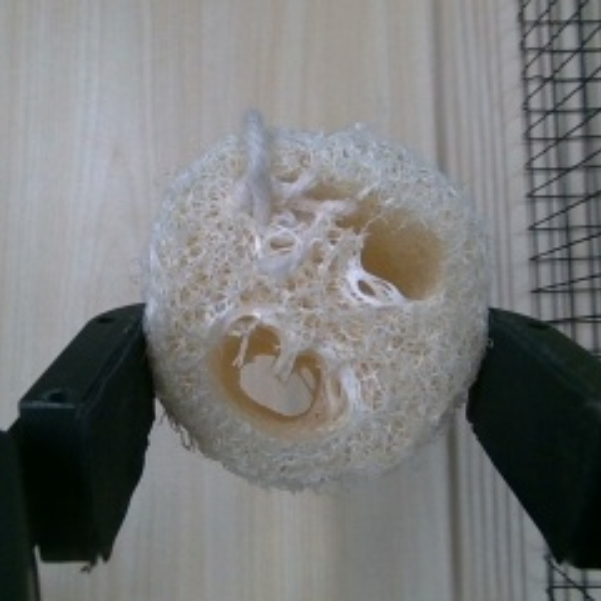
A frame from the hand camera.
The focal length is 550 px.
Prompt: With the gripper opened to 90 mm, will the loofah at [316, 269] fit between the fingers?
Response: yep

